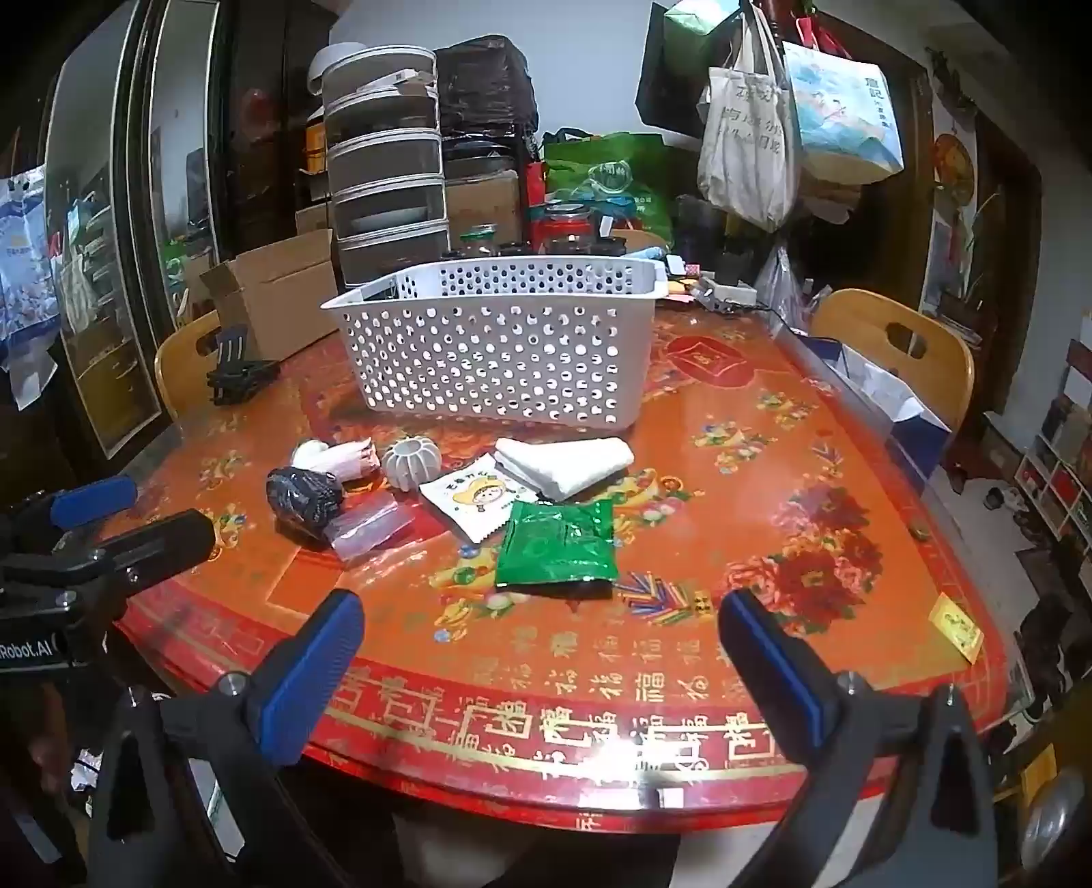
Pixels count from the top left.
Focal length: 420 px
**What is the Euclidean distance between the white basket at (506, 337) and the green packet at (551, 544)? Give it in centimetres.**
16.1 cm

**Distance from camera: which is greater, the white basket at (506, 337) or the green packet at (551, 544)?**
the white basket

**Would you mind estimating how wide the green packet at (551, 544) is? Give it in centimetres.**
6.6 cm

